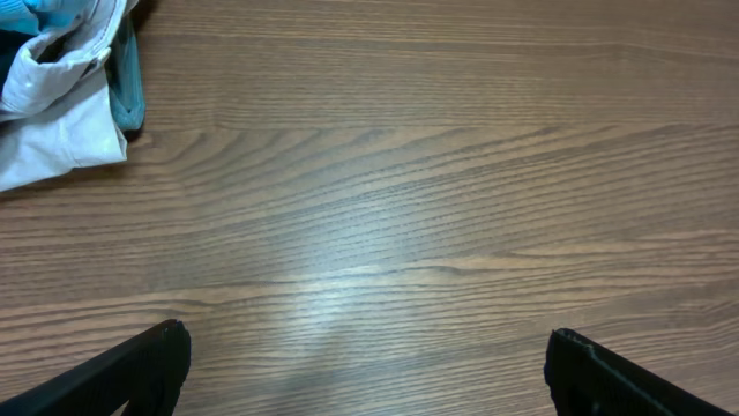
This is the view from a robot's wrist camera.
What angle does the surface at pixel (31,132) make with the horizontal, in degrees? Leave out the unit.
34
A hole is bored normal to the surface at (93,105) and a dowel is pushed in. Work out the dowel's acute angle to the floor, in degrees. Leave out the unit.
66
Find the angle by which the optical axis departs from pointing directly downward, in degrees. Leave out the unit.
19
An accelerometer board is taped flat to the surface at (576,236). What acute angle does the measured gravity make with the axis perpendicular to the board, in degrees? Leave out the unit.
0
